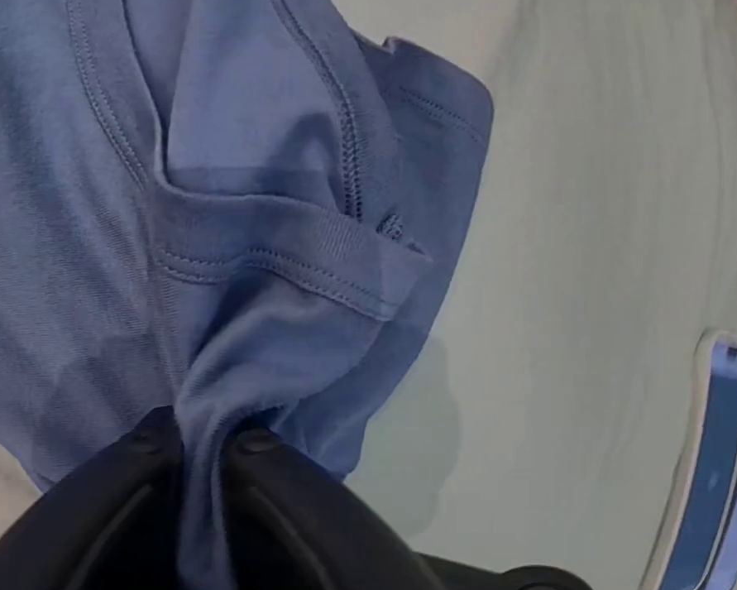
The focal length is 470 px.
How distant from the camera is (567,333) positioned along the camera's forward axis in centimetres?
19.0

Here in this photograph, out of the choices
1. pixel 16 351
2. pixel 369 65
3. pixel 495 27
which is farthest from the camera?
pixel 495 27

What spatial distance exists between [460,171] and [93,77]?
0.131 m

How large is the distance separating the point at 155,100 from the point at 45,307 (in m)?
0.074

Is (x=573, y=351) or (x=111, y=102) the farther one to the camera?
(x=573, y=351)

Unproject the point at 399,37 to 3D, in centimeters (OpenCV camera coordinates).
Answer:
(1.7, -9.7, 16.6)

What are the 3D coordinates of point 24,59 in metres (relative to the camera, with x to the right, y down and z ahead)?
(-0.113, -0.080, 0.114)

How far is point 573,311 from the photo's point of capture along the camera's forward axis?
0.629 feet

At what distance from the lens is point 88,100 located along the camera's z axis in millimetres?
120

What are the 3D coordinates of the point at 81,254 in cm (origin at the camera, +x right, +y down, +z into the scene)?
(-8.3, -1.0, 11.9)

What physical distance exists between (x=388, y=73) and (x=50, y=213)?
123 mm

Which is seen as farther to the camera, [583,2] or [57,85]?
[583,2]

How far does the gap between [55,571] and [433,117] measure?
16.2 centimetres

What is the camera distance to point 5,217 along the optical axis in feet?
0.370

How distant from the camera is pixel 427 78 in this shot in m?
0.158

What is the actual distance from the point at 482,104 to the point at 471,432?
12.0 cm

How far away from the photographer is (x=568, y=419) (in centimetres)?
19.1

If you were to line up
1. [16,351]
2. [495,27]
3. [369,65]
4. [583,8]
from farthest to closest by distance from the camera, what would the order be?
[583,8] > [495,27] > [369,65] > [16,351]

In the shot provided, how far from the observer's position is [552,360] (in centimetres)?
18.7

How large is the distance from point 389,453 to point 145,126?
0.135 metres

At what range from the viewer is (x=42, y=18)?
116 millimetres

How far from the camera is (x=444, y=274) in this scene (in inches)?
6.57

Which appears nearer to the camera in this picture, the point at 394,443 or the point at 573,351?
the point at 394,443
